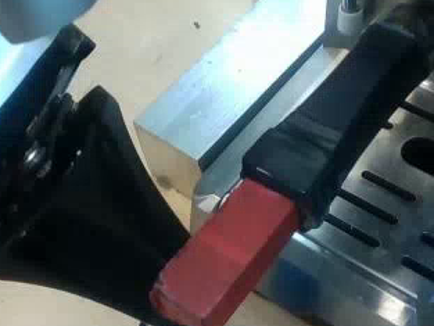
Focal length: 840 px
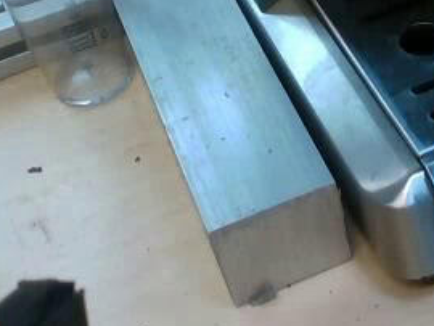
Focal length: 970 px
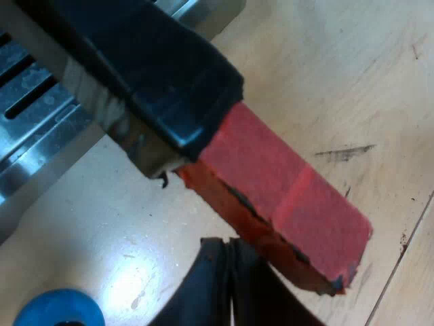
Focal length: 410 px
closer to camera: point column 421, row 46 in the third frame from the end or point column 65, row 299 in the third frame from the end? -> point column 421, row 46 in the third frame from the end
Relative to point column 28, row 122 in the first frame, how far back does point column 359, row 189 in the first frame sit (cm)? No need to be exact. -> 20 cm
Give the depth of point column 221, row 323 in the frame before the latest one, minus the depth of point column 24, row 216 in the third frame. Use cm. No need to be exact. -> 14 cm
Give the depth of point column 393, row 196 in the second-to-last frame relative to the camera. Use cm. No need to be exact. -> 35 cm
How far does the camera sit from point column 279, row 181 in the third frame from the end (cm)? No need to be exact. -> 26 cm
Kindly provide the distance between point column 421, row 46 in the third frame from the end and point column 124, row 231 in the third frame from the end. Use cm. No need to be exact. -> 13 cm
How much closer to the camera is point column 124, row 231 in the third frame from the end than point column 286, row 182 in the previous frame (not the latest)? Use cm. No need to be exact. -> 12 cm
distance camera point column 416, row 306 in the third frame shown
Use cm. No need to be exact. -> 37 cm
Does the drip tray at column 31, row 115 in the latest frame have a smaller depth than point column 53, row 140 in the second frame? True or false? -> true
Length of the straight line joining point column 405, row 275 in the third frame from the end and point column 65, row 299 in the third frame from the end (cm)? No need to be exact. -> 19 cm
